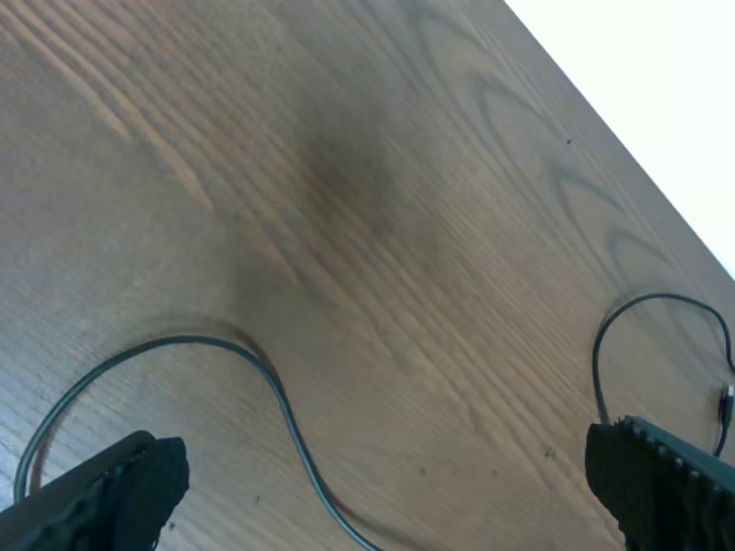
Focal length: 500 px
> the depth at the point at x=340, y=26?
38.8 centimeters
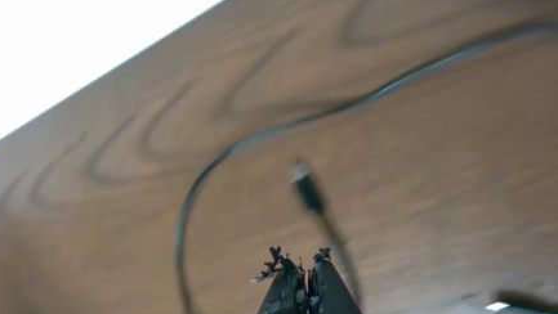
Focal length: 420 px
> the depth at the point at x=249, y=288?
36.1 centimeters
